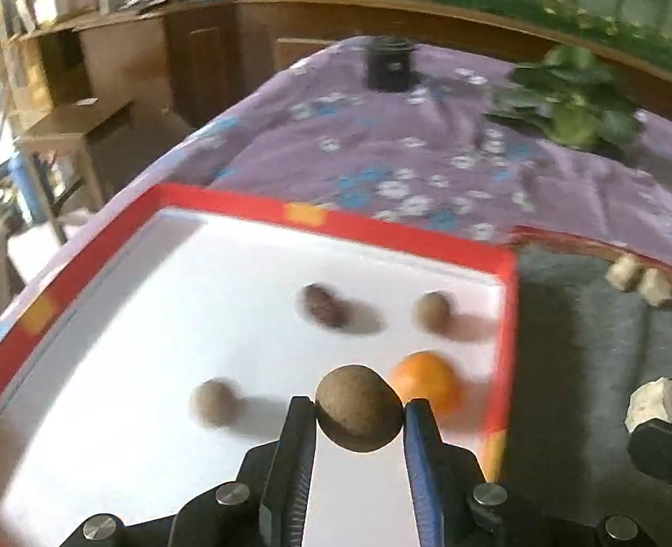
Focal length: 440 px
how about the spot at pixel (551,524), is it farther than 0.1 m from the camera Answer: nope
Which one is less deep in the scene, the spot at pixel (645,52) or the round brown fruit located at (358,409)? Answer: round brown fruit located at (358,409)
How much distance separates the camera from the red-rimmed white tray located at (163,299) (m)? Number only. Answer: 0.257
